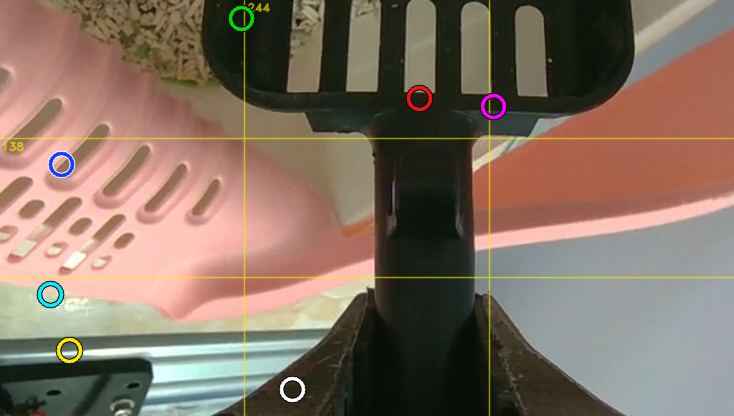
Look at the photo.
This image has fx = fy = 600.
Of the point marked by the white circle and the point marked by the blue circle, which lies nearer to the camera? The point marked by the white circle
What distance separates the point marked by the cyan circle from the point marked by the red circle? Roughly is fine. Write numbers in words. Ten inches
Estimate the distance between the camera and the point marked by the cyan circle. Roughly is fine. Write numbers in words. Twelve inches
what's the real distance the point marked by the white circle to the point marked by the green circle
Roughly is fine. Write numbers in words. Four inches
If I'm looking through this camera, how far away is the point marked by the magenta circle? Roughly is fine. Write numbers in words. Five inches
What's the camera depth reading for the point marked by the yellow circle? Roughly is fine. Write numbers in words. Thirteen inches
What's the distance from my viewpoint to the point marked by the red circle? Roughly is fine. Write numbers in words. Five inches
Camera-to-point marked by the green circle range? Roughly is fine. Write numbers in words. Six inches
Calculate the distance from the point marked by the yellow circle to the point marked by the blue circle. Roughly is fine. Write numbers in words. Nine inches
